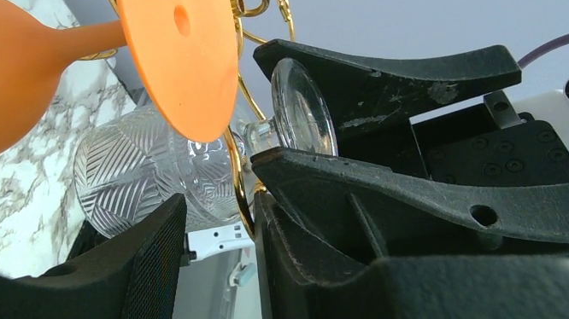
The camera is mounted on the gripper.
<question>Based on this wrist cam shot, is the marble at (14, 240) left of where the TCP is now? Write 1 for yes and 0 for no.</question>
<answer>1</answer>
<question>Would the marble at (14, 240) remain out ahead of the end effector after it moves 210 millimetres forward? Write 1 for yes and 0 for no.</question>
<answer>0</answer>
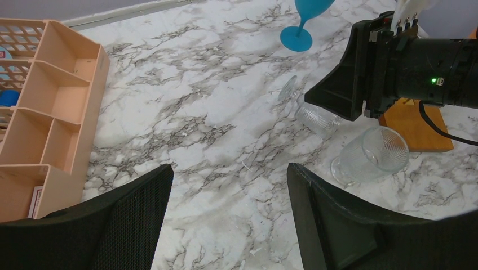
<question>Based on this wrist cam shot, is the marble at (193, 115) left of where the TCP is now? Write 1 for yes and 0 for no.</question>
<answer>1</answer>
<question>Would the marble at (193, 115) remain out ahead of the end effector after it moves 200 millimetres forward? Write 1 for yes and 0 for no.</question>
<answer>1</answer>
